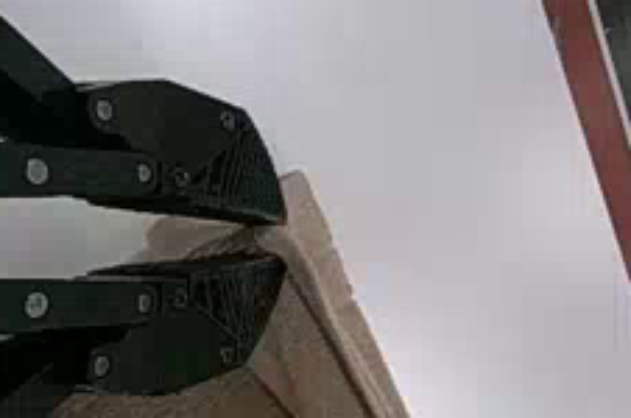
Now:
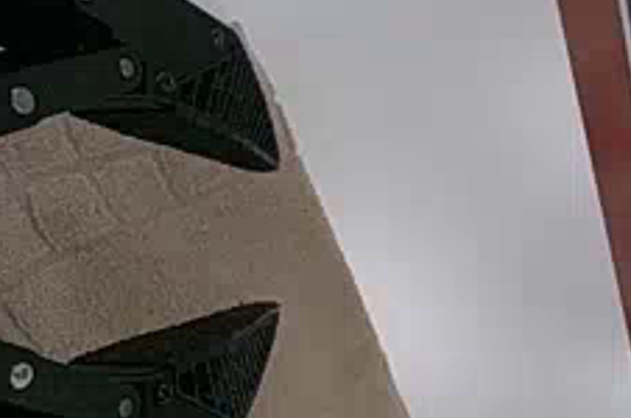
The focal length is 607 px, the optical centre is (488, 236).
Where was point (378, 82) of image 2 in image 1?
[417, 229]
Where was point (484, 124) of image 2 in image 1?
[522, 252]
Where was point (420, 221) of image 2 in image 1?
[468, 368]
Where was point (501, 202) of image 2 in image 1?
[545, 330]
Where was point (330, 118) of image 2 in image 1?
[373, 276]
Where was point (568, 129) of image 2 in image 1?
[601, 242]
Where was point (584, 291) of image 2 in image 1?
out of view
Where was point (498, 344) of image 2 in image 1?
out of view
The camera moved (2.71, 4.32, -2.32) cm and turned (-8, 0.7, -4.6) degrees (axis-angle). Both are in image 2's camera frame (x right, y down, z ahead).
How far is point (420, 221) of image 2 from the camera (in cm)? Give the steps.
Same point in image 1: (468, 368)
Lens distortion: small
With the camera's turn undone = (468, 368) rotated by (8, -0.7, 4.6) degrees = (454, 279)
Disparity in y = 279 - 221 = 58 px
Pixels from centre = 279 - 236 = 43 px
Depth = (focal length * move down - pixels from centre * move ahead) / disparity = (607 * 4.32 - 43 * (-2.32)) / 58 = (2622.24 - (-99.76)) / 58 = 2722 / 58 = 46.9 cm
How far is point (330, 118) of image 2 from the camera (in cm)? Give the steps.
Same point in image 1: (373, 276)
Lens distortion: small
With the camera's turn undone = (373, 276) rotated by (8, -0.7, 4.6) degrees = (366, 181)
Disparity in y = 181 - 118 = 63 px
Pixels from centre = 181 - 236 = -55 px
Depth = (focal length * move down - pixels from centre * move ahead) / disparity = (607 * 4.32 - (-55) * (-2.32)) / 63 = (2622.24 - 127.6) / 63 = 2494.64 / 63 = 39.6 cm
